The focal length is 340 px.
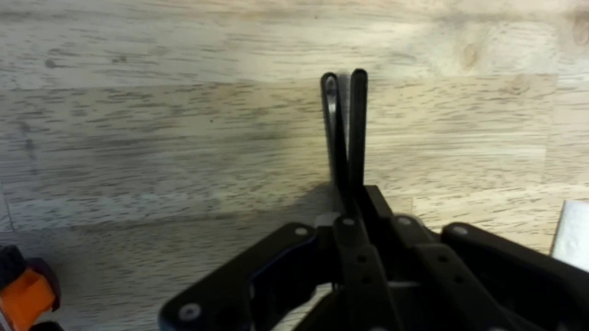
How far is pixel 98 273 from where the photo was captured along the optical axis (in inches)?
6.60

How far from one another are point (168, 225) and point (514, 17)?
8.14 inches

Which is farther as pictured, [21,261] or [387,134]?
[387,134]

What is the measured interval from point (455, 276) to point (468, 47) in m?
0.132

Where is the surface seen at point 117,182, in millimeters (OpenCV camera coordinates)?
(-85, 7, 159)

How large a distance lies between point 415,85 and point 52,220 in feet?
0.618

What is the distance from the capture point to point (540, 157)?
19.6cm

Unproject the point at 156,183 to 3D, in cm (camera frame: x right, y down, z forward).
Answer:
(-6.8, 0.8, 16.2)

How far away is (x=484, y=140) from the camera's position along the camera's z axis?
0.187 meters

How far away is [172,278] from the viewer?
174 millimetres

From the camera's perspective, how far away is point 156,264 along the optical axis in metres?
0.171

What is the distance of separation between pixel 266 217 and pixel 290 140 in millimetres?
42

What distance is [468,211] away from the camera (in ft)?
0.641

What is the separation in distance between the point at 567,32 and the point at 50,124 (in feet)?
0.859

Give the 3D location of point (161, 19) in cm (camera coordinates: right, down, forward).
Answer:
(-5.9, -6.5, 14.8)

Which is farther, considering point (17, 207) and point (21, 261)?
point (17, 207)

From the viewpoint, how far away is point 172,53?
15.1 centimetres

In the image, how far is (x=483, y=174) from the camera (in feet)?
0.629

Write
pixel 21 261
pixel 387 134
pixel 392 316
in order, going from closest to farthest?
pixel 392 316 → pixel 21 261 → pixel 387 134

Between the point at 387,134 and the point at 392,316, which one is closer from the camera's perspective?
the point at 392,316

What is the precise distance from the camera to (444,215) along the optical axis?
7.62 inches

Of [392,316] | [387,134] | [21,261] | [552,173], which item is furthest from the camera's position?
[552,173]
